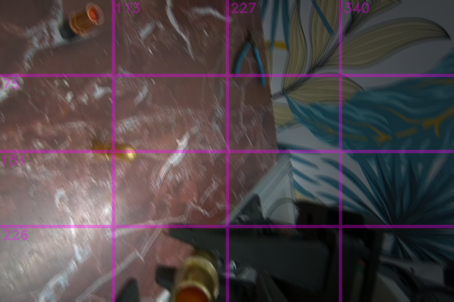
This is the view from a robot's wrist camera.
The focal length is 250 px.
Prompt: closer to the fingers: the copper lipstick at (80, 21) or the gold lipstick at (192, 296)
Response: gold lipstick

